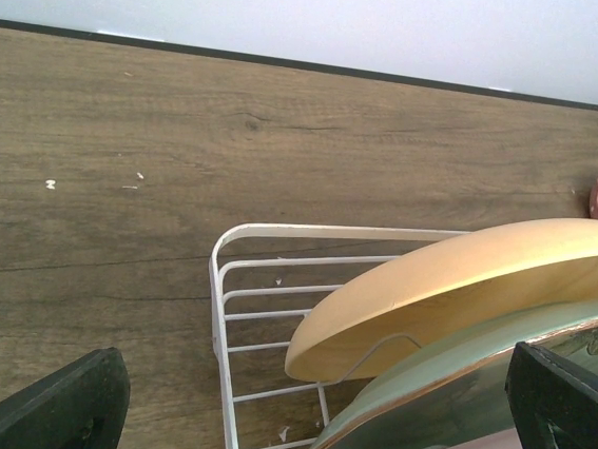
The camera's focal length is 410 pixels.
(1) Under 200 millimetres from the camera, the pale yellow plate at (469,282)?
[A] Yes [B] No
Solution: A
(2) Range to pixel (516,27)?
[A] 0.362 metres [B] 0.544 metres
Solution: B
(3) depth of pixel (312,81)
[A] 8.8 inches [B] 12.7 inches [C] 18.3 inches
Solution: C
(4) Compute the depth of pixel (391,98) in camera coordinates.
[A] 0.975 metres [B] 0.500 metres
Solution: B
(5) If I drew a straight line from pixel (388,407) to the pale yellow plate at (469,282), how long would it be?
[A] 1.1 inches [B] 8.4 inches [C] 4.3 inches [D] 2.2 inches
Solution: D
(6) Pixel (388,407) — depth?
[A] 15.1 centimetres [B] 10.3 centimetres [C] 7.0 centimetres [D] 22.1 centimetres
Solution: A
